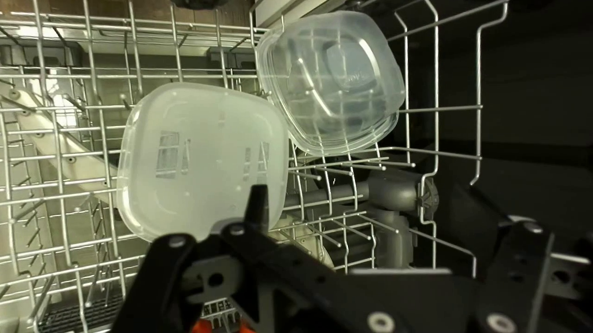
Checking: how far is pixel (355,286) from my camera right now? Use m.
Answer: 0.079
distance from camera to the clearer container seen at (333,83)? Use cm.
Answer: 36.8
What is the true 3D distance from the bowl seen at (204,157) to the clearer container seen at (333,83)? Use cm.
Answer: 16.1
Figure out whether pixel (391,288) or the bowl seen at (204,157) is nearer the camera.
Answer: pixel (391,288)
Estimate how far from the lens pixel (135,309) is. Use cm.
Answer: 8.1
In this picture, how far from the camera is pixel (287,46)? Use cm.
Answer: 36.3
